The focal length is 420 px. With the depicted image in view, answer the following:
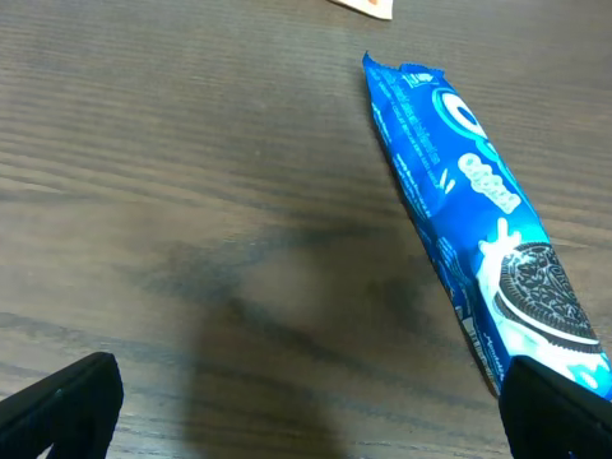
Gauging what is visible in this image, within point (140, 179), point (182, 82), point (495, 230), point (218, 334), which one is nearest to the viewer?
point (495, 230)

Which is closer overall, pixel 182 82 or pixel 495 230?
pixel 495 230

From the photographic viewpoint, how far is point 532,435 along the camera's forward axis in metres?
0.08

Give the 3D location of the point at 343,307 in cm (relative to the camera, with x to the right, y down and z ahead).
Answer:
(1.8, 3.7, 19.4)

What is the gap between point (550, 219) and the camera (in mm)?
214

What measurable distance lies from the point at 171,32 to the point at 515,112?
210mm

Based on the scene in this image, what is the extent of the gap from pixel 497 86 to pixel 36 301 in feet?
0.89

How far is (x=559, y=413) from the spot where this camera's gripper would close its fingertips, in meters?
0.05

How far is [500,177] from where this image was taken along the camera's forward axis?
174mm

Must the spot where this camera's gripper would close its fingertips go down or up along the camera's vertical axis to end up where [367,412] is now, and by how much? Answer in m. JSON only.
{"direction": "down", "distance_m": 0.045}

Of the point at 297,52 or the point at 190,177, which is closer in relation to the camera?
the point at 190,177

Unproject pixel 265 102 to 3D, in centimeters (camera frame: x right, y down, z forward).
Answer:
(-2.3, -7.2, 23.4)

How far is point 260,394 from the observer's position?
17.9cm

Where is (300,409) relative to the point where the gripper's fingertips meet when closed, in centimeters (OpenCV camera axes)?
(-0.2, 4.4, 8.2)

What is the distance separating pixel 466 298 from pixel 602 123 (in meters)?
0.15

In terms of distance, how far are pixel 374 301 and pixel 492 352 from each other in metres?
0.05

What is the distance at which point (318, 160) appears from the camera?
0.22 m

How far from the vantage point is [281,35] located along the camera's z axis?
0.829 ft

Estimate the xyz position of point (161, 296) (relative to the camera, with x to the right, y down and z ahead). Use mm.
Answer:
(-67, 31, 193)

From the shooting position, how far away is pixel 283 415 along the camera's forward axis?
0.578 feet

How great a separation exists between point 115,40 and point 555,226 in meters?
0.27

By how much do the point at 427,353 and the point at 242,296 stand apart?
8.9cm

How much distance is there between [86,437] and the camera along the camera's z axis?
84 mm

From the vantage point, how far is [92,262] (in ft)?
0.65

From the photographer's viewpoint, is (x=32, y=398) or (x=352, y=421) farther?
(x=352, y=421)

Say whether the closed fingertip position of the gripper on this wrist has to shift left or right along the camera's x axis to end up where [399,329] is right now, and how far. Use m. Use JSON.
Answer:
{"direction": "right", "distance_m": 0.044}

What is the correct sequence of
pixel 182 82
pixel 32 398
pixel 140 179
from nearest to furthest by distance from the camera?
1. pixel 32 398
2. pixel 140 179
3. pixel 182 82
